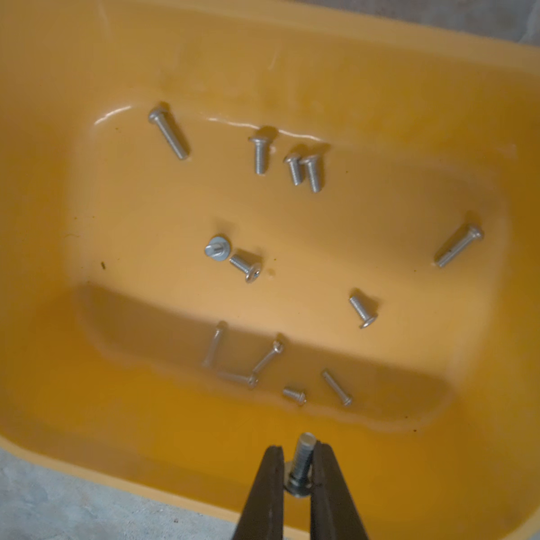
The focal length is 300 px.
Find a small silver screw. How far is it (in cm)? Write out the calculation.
Location: (326, 374)
Opposite edges: (321, 372), (350, 403)
Size in pixels = sqrt((350 - 321)**2 + (403 - 372)**2) = 42 px
Real size ~ 2.4 cm
Distance from the camera = focal length * real size / size in pixels = 300 * 2.4 / 42 = 17.1 cm
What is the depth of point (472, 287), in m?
0.16
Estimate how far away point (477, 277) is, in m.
0.15
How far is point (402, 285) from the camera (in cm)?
16.0
